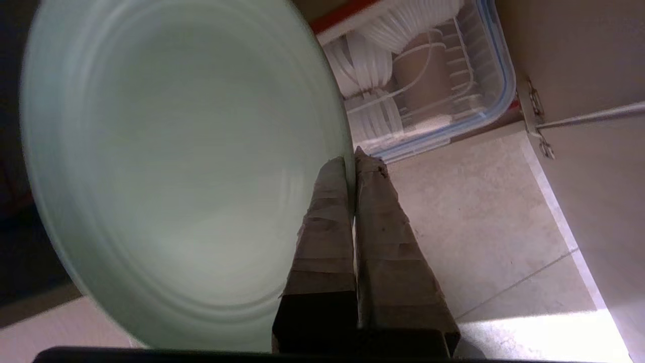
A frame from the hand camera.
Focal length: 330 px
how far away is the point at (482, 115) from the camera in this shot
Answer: 34.5 cm
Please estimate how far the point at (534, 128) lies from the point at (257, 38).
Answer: 42.9 cm
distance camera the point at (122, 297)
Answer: 18.2 cm
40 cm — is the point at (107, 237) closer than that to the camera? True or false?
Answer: true
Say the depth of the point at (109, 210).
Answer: 19.1 cm
